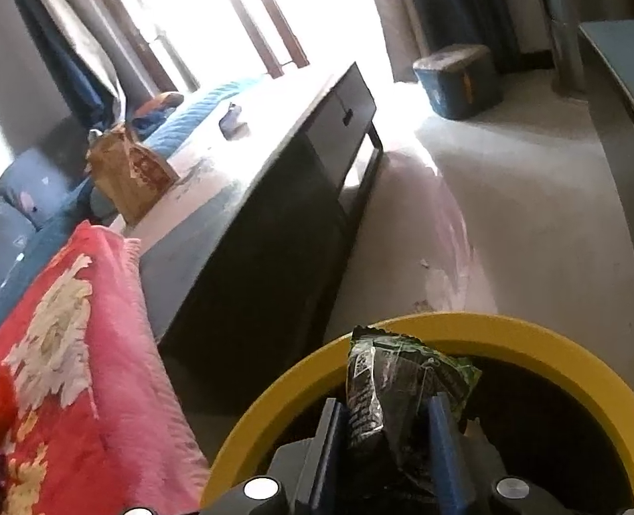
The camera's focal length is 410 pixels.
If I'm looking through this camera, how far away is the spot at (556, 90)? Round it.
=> Approx. 1.4 m
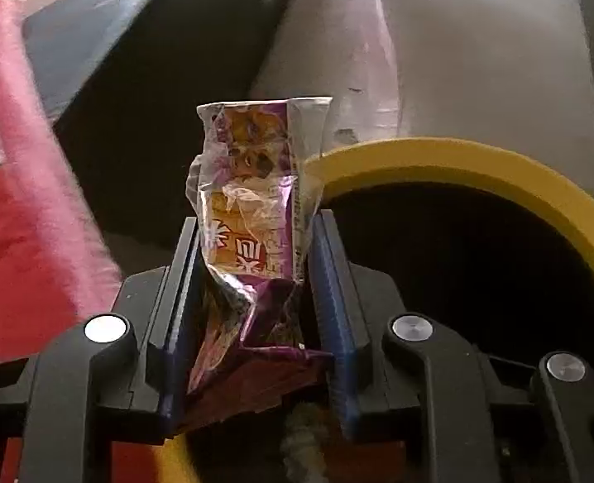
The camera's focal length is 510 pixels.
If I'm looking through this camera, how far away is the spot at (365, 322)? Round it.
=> Approx. 0.1 m
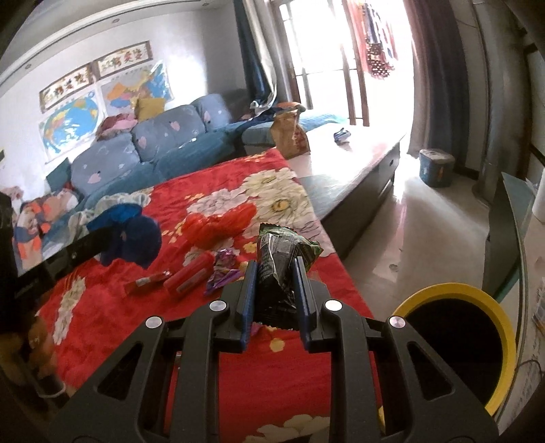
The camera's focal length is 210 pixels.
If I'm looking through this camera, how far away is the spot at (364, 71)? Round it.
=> Approx. 1.8 m
